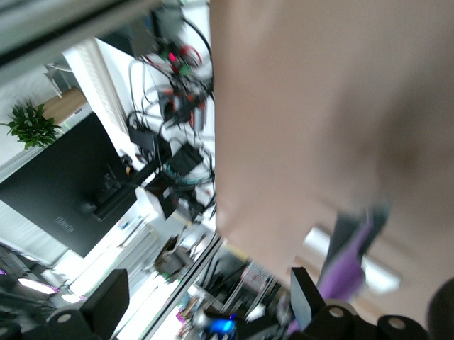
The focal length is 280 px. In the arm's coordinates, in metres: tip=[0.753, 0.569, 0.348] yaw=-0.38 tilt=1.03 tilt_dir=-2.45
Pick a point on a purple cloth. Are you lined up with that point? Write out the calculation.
Purple cloth: at (347, 265)
Going straight down, the gripper lands at: (398, 29)
Offset right in the image: about 0.094 m (measured in the arm's xy plane; from this camera angle, the point appears left of the landing spot)
Offset up in the image: about -0.181 m
Image right, in the arm's axes = (cos(yaw), sin(yaw)) = (cos(-0.38), sin(-0.38)) = (0.929, -0.371)
Image up, in the arm's axes = (-sin(yaw), cos(yaw)) = (0.371, 0.929)
Move = offset right * image right + offset up * image up = 0.094 * (0.929, -0.371) + (-0.181) * (0.371, 0.929) = (0.020, -0.203) m
New position = tip + move = (0.753, 0.569) + (0.020, -0.203) = (0.773, 0.366) m
Length of the move = sqrt(0.020^2 + (-0.203)^2) = 0.204 m
Lined up (within 0.02 m)? 0.204 >= 0.02, so no
